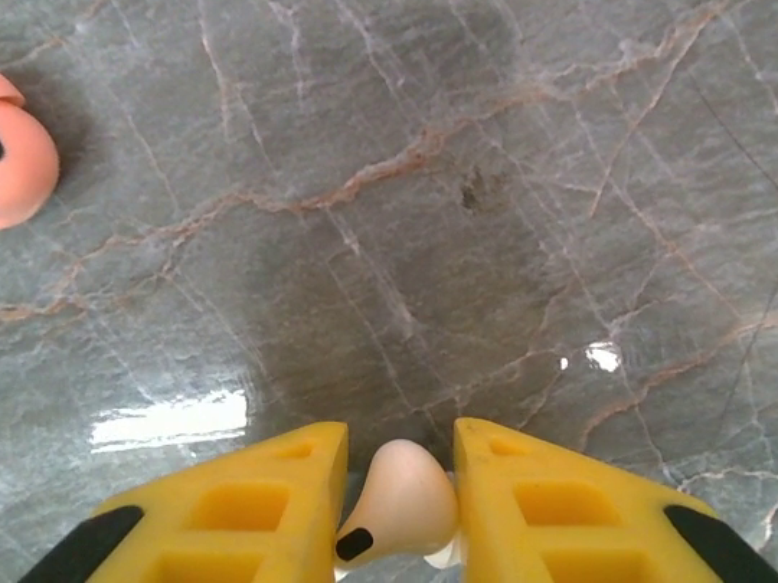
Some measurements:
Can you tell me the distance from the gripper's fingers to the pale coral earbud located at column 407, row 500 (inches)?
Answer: Approx. 0.4in
